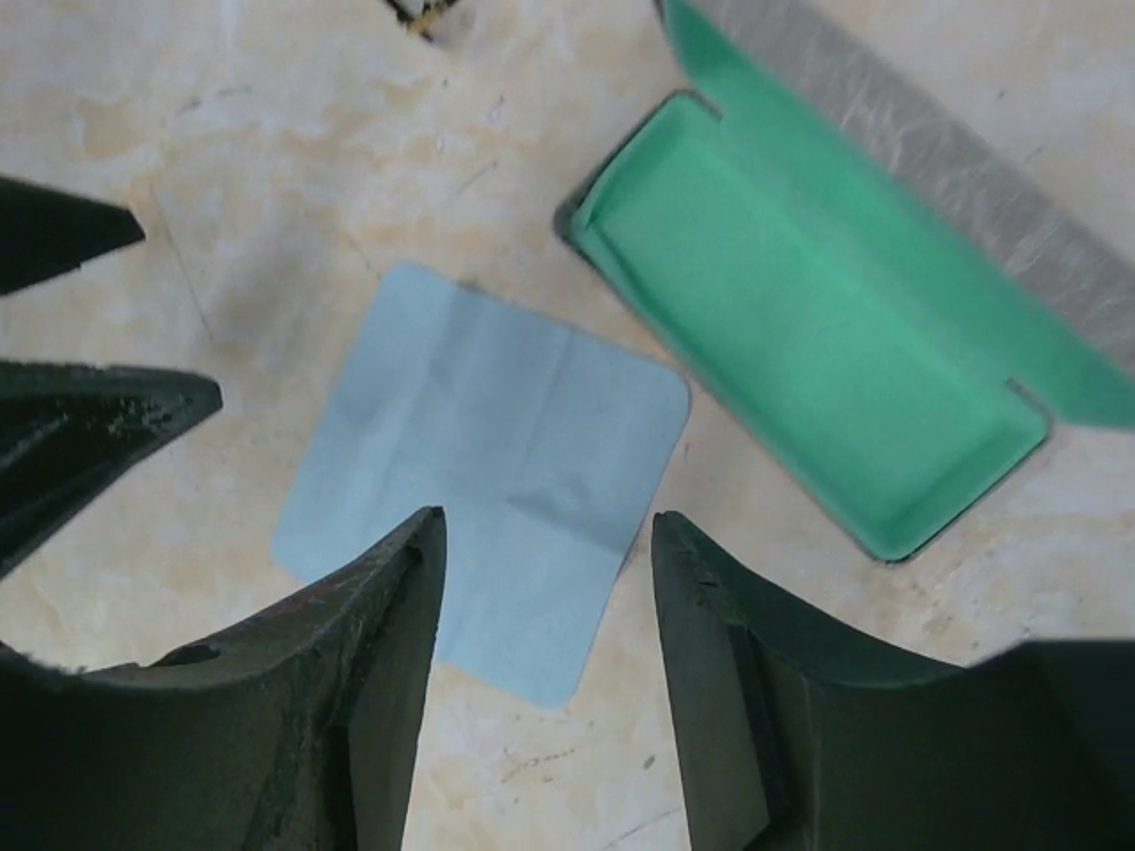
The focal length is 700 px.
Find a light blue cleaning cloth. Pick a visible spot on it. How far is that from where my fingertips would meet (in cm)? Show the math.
Where the fingertips would meet: at (549, 526), depth: about 14.9 cm
Light blue cleaning cloth: at (474, 406), depth: about 26.3 cm
Forward = object depth - fingertip depth = 26.3 - 14.9 = 11.4 cm
Right of the fingertips: about -3.1 cm
Down from the fingertips: about -2.9 cm
Total distance = sqrt(forward^2 + right^2 + down^2) = sqrt(11.4^2 + (-3.1)^2 + (-2.9)^2) = 12.2 cm
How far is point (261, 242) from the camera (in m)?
0.288
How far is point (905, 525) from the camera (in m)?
0.217
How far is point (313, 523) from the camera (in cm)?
28.2
